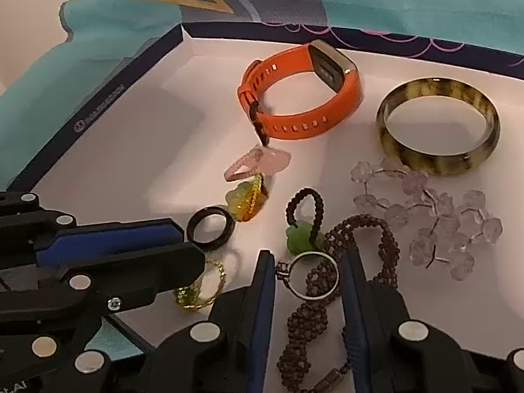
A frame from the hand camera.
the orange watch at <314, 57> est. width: 2.4 in
